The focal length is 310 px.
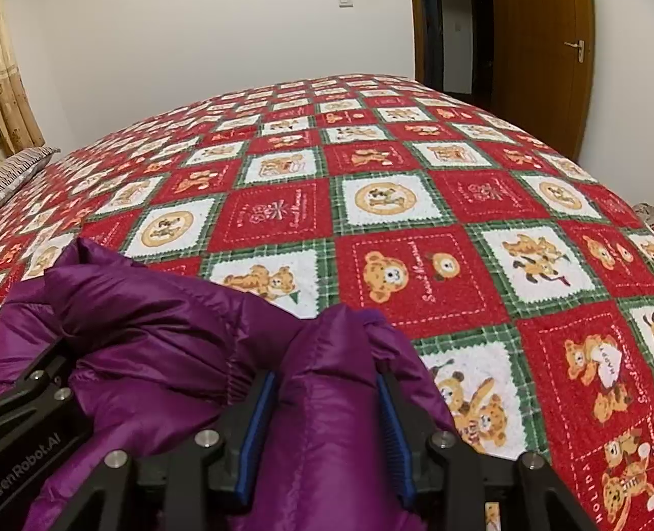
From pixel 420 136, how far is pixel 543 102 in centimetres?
205.8

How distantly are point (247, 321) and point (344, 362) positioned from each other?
0.04m

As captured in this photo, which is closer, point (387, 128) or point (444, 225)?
point (444, 225)

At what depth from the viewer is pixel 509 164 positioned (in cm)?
29.8

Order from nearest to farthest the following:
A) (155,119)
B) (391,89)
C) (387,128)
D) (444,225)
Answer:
(444,225)
(387,128)
(391,89)
(155,119)

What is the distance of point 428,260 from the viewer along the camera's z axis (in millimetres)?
191

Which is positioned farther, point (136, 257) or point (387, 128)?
point (387, 128)

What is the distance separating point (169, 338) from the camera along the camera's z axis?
9.8cm

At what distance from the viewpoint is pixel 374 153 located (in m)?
0.33

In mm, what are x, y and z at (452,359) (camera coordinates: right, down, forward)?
(60, 44, 136)

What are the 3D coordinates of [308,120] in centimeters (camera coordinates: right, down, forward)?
(-2.9, -23.9, 47.2)

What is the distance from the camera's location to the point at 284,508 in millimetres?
57

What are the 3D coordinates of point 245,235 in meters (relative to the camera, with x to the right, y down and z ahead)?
(-0.062, -0.024, 0.233)

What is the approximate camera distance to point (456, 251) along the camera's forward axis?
0.20 m

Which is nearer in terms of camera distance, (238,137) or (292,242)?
(292,242)

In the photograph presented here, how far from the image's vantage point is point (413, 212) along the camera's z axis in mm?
233

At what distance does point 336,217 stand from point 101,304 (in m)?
0.18

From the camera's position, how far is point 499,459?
0.06 m

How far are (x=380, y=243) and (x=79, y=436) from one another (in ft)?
0.65

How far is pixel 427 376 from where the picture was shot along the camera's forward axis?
108 millimetres

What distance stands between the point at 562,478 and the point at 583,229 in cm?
21.7

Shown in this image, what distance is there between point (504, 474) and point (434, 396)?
0.05 metres

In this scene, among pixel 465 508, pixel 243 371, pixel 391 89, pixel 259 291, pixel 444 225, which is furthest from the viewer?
pixel 391 89
